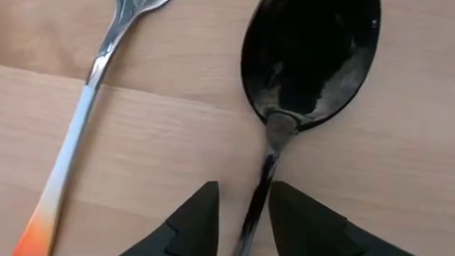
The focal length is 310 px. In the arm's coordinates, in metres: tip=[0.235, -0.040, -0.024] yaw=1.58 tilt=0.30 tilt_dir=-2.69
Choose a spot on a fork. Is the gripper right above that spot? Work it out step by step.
Fork: pixel (82, 113)
Where the gripper would land: (251, 193)
Offset right in the picture ≈ -0.059 m
Offset up in the picture ≈ 0.029 m
Picture right, in the arm's axes = (cos(yaw), sin(yaw)) = (cos(1.58), sin(1.58)) = (-0.009, 1.000)
Picture up, in the arm's axes = (-sin(yaw), cos(yaw)) = (-1.000, -0.009)
Move = offset right * picture right + offset up * picture up = -0.059 * (-0.009, 1.000) + 0.029 * (-1.000, -0.009) = (-0.028, -0.059) m
Goal = tip + move = (0.235, -0.040) + (-0.028, -0.059) = (0.207, -0.099) m
Length of the move = sqrt((-0.028)^2 + (-0.059)^2) = 0.065 m
Lined up (within 0.02 m)? 0.065 >= 0.02, so no
